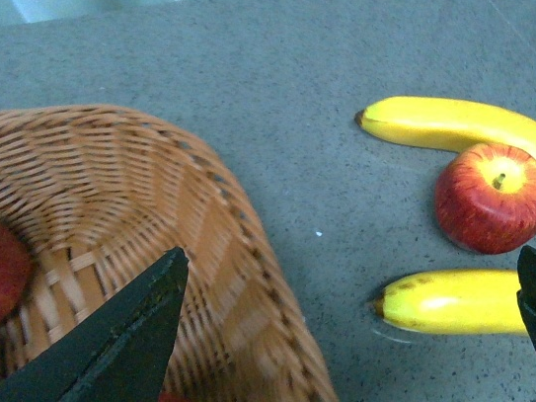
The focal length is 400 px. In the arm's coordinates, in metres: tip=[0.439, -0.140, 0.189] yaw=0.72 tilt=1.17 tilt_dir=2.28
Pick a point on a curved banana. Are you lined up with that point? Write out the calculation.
Curved banana: pixel (462, 300)
Where the gripper would land if it went straight down: (317, 345)
Offset right in the image: about 0.084 m
Offset up in the image: about 0.031 m
Image right, in the arm's axes = (cos(yaw), sin(yaw)) = (cos(0.72), sin(0.72)) = (0.752, 0.659)
Image up, in the arm's axes = (-sin(yaw), cos(yaw)) = (-0.659, 0.752)
Move = offset right * image right + offset up * image up = 0.084 * (0.752, 0.659) + 0.031 * (-0.659, 0.752) = (0.043, 0.079) m
Goal = tip + move = (0.439, -0.140) + (0.043, 0.079) = (0.482, -0.061) m
Length of the move = sqrt(0.043^2 + 0.079^2) = 0.090 m
Lined up (within 0.02 m)? 0.090 >= 0.02, so no
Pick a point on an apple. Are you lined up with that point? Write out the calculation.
Apple: pixel (493, 192)
Where the gripper would land if it went straight down: (317, 345)
Offset right in the image: about 0.104 m
Offset up in the image: about 0.085 m
Image right, in the arm's axes = (cos(yaw), sin(yaw)) = (cos(0.72), sin(0.72)) = (0.752, 0.659)
Image up, in the arm's axes = (-sin(yaw), cos(yaw)) = (-0.659, 0.752)
Move = offset right * image right + offset up * image up = 0.104 * (0.752, 0.659) + 0.085 * (-0.659, 0.752) = (0.022, 0.132) m
Goal = tip + move = (0.439, -0.140) + (0.022, 0.132) = (0.461, -0.008) m
Length of the move = sqrt(0.022^2 + 0.132^2) = 0.134 m
Lined up (within 0.02 m)? 0.134 >= 0.02, so no
